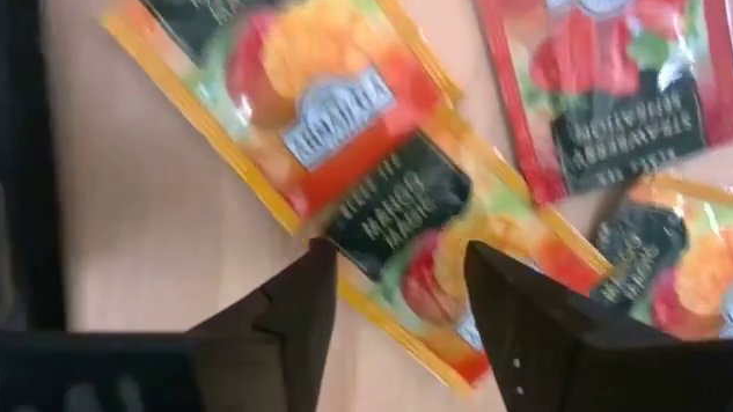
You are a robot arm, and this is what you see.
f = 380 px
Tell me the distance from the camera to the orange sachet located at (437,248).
Approx. 0.114m.
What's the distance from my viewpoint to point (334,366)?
Approx. 0.129m.
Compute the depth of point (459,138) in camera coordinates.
Approx. 0.109m.
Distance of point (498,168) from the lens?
Approx. 0.113m.
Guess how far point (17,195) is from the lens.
Approx. 0.105m.
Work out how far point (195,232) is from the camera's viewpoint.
Approx. 0.117m.
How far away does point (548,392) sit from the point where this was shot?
Approx. 0.068m.
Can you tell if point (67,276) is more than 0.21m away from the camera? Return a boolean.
False
